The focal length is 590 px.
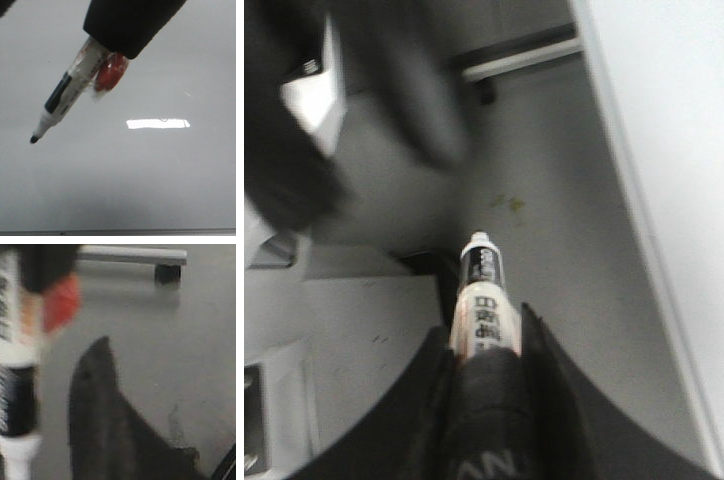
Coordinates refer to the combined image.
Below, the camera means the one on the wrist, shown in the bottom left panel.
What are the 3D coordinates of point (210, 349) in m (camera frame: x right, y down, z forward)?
(0.187, -0.028, 1.268)

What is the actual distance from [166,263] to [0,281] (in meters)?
1.14

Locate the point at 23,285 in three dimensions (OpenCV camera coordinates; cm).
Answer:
(-2.3, -1.9, 14.5)

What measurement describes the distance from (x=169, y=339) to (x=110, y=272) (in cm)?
21.0

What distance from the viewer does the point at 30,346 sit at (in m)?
0.16

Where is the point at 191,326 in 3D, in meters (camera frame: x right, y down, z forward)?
(0.155, -0.077, 1.290)

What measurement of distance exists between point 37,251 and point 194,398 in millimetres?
1108

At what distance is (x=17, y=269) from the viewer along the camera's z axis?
0.468 ft

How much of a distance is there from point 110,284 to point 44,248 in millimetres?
1210

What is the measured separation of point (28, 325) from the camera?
0.509ft

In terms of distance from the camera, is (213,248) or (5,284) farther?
(213,248)

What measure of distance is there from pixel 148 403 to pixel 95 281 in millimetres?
305

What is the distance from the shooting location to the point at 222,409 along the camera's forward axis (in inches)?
47.94

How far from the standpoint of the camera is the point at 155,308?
1311 millimetres

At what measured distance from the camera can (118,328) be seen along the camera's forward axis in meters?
1.30

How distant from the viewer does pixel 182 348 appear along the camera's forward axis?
4.175 ft

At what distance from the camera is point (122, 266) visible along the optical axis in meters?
1.36

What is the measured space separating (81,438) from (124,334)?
1186mm

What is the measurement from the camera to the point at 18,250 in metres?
0.14
